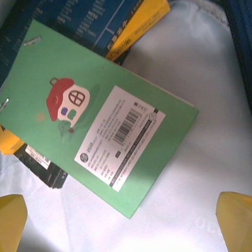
How should I move, left or right, to get my gripper in line with the white label located at x=43, y=162?
=> left
How should I move, left or right, to get my gripper in line with the flat dark blue book located at x=80, y=23?
=> left
How should I move, left or right, to get my gripper in line with the little red-roofed house located at x=70, y=100?
=> left
